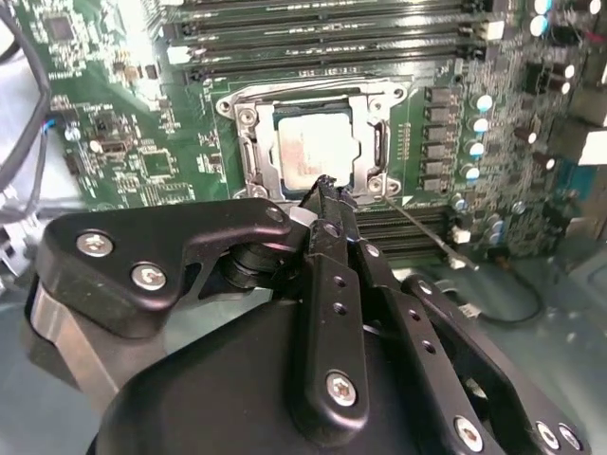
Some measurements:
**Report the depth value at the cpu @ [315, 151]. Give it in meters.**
0.209 meters

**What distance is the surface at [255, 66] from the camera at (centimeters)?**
19.2 centimeters

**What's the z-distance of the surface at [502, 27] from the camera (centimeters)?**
17.1 centimeters

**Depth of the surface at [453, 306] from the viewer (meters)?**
0.115 meters

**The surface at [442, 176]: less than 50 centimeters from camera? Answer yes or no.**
yes

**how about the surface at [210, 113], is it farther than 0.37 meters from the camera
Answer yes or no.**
no

